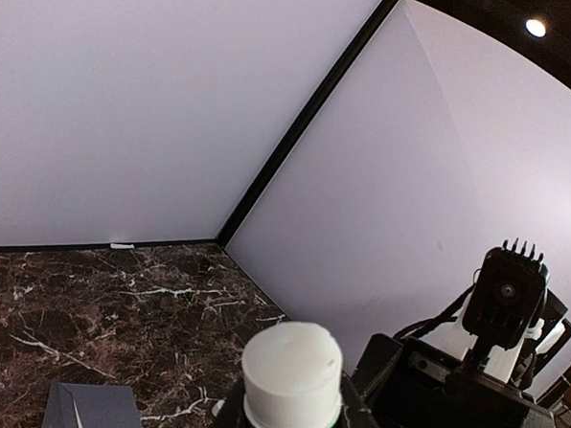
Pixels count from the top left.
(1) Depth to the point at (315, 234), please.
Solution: Close to 90.1 centimeters.
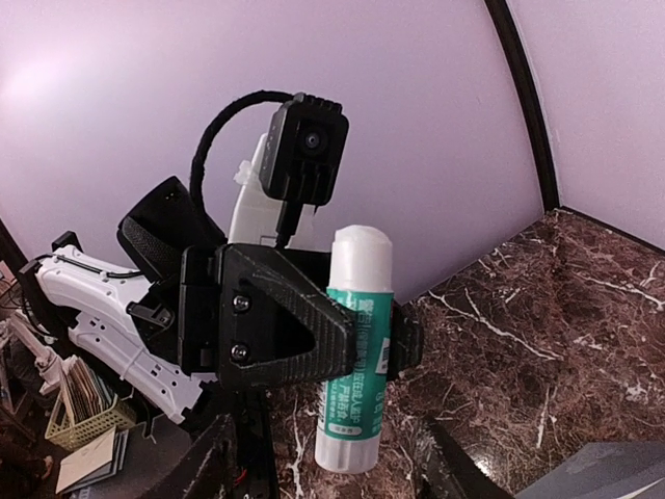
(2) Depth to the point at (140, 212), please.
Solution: Close to 22.3 centimeters.
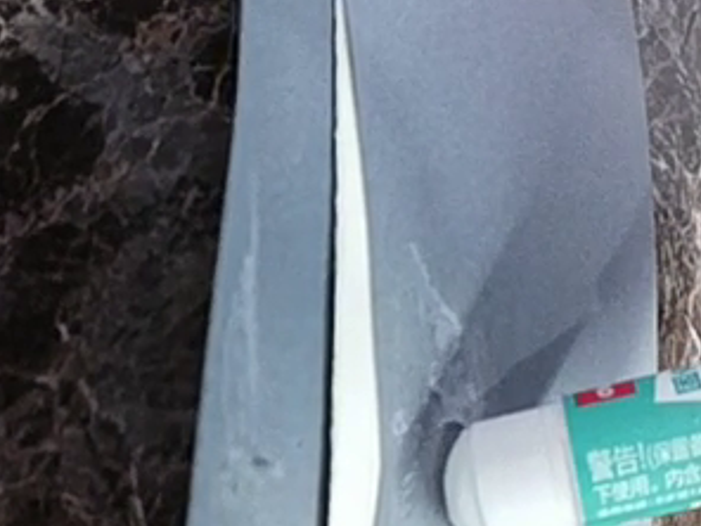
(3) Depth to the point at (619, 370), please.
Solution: Close to 17.3 centimeters.
